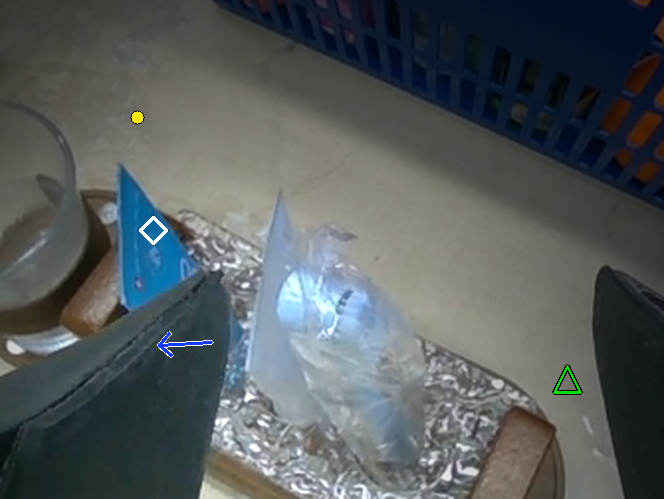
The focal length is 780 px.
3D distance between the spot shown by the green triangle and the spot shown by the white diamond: 9.4 inches
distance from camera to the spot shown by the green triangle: 15.6 inches
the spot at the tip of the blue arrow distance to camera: 4.4 inches
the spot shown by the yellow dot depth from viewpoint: 18.7 inches
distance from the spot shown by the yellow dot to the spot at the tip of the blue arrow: 15.1 inches
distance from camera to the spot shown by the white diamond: 10.1 inches
